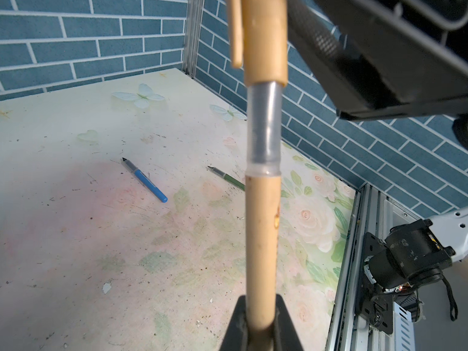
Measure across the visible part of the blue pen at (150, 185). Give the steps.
Physical size: about 12.5 cm
Edges: (122, 157), (166, 202)
Size in the image = sqrt((166 - 122)^2 + (202 - 157)^2) = 63 px
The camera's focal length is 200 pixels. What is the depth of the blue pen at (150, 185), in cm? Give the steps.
Depth = focal length * physical size / size in the image = 200 * 12.5 / 63 = 39.7 cm
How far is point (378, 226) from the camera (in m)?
0.550
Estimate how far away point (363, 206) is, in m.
0.584
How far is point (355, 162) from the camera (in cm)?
65.5
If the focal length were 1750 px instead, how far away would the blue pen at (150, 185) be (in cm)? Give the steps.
Depth = focal length * physical size / size in the image = 1750 * 12.5 / 63 = 347.2 cm
